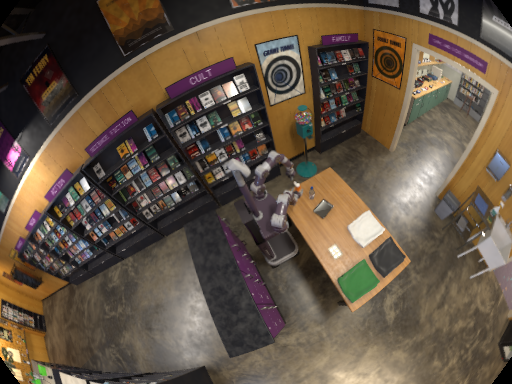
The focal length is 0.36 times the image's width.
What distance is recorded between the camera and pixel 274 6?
52.67 inches

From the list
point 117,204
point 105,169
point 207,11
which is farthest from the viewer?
point 117,204

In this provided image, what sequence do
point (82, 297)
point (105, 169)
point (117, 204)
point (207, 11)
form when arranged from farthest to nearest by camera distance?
1. point (82, 297)
2. point (117, 204)
3. point (105, 169)
4. point (207, 11)

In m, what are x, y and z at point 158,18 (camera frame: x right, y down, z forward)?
(-0.970, -1.725, 1.044)

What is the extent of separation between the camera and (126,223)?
8.602 ft

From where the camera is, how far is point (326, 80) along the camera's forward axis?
228.1cm

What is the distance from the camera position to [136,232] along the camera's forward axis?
2.920m

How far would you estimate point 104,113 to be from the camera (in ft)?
4.761

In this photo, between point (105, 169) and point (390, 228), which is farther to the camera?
point (390, 228)

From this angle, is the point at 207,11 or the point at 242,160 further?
the point at 242,160

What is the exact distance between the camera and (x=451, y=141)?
2.642 m

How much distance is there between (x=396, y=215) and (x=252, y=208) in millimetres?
2434

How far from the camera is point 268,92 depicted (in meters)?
2.236

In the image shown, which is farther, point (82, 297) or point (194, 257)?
point (82, 297)

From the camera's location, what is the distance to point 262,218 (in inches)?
60.94

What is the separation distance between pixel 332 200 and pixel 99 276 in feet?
16.707

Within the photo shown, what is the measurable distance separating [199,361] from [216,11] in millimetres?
4394

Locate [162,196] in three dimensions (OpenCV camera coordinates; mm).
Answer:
(-1410, 68, 2520)

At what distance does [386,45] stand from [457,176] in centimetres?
236.2

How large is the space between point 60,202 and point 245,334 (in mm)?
3161

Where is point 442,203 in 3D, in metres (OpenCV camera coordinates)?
(2.989, 0.184, 1.842)

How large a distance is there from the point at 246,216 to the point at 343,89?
2.815 metres

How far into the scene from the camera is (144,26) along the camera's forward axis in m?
1.039
